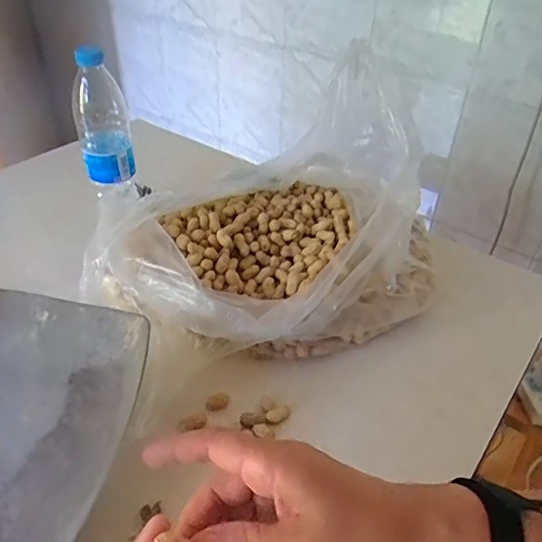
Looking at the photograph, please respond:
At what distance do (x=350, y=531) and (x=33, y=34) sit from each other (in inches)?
65.31

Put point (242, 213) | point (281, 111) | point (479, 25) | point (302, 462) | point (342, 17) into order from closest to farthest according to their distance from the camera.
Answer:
point (302, 462) < point (242, 213) < point (479, 25) < point (342, 17) < point (281, 111)

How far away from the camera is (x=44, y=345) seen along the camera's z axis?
0.417 meters

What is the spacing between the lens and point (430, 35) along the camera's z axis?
896mm

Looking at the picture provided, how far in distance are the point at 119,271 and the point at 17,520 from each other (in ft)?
0.715

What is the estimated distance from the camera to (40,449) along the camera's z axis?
0.389m

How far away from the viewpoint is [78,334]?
41.9cm

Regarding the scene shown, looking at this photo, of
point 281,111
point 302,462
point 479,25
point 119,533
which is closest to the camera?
point 302,462

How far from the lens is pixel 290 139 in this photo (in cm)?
123.1

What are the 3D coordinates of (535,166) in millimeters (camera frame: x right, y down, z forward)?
(493, -194, 931)

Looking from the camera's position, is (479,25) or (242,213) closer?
(242,213)

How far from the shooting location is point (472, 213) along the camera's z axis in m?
1.055

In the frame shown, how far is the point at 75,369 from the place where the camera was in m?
0.410

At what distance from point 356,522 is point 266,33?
1.110m

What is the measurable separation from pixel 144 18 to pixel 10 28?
405 millimetres

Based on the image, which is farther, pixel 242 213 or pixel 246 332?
pixel 242 213

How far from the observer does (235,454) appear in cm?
26.5

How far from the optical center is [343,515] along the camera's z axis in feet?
0.810

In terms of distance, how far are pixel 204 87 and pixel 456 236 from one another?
0.759m

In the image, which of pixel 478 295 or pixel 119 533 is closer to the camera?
pixel 119 533

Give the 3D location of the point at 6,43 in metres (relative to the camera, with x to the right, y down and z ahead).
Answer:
(-0.743, -0.639, 1.402)

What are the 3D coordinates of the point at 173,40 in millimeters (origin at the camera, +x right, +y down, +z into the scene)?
(-258, -608, 1318)

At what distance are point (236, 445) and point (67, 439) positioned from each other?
0.628 ft
